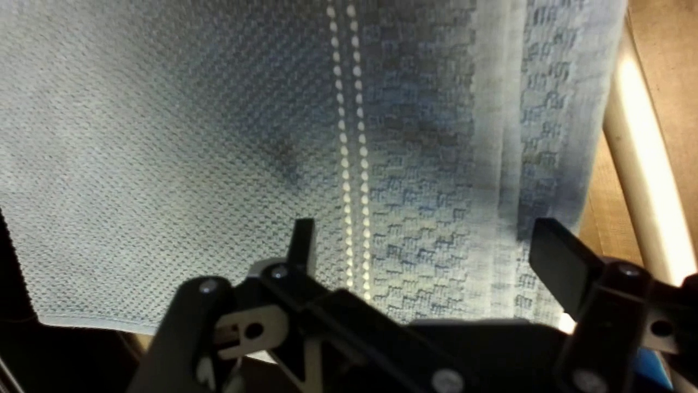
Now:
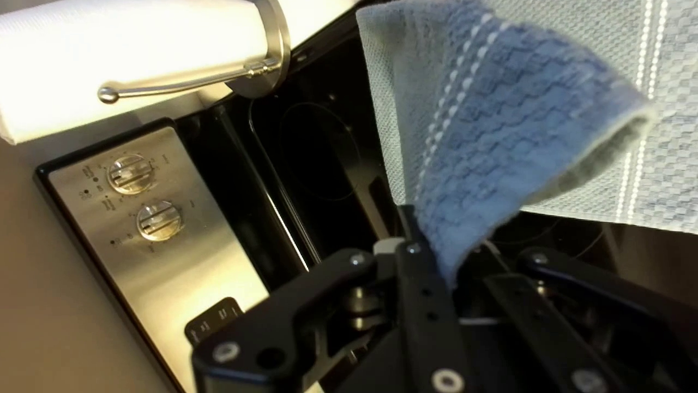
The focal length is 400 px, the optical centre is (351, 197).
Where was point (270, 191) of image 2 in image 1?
out of view
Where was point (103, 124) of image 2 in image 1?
out of view
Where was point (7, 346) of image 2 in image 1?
out of view
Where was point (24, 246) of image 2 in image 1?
out of view
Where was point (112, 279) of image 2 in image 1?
out of view
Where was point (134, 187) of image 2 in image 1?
out of view
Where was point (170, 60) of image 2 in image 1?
out of view
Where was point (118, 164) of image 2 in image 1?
out of view
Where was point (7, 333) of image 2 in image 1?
out of view
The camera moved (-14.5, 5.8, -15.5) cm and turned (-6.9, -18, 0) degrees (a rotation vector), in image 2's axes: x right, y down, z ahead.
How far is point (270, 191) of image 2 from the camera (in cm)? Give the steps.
In image 1: out of view, so can't triangulate
Depth ≈ 65.3 cm
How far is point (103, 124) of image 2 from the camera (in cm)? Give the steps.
In image 1: out of view, so can't triangulate
Depth ≈ 52.5 cm
